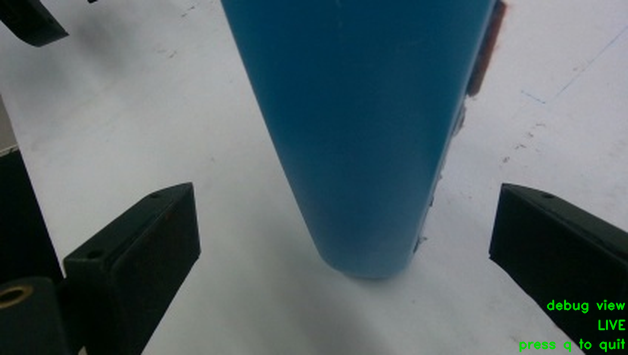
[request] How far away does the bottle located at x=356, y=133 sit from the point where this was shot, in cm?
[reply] About 5.7 cm from the camera.
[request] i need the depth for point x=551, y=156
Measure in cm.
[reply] Approximately 15.8 cm.
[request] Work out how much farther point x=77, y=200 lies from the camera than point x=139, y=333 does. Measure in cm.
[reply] 12.5 cm behind.
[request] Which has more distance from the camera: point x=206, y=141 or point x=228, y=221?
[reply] Point x=206, y=141, by depth.
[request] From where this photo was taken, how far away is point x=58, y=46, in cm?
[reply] The depth is 28.1 cm.
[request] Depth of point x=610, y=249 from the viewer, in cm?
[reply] 6.1 cm.
